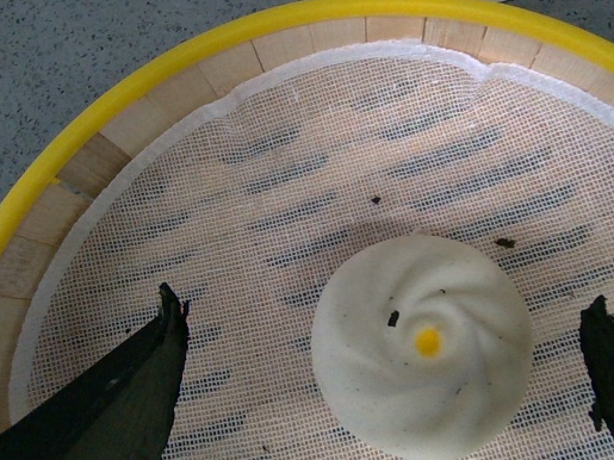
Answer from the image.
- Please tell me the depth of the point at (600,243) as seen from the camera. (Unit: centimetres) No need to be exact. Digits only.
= 14
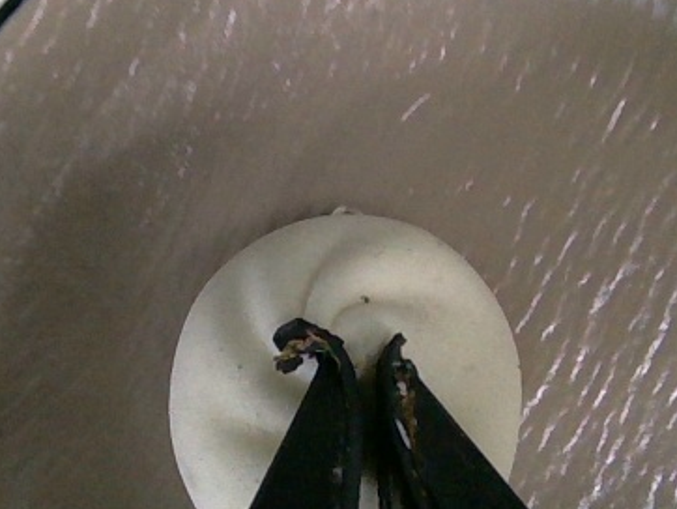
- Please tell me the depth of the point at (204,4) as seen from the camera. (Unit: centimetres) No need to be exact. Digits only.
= 15
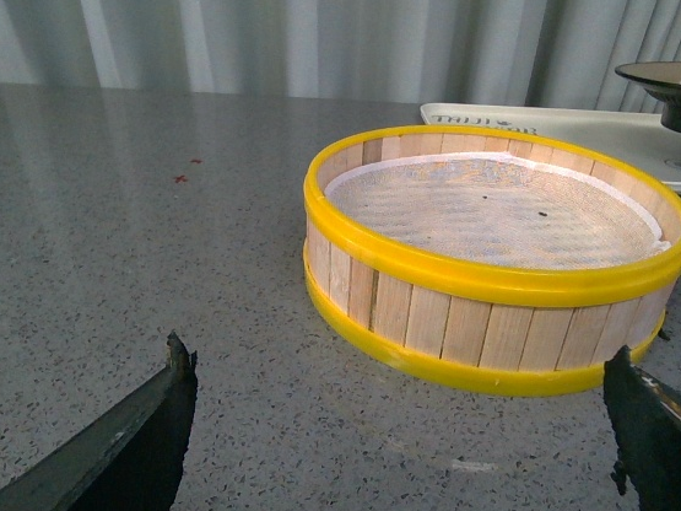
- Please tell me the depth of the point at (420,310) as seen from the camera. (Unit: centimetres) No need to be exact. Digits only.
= 22
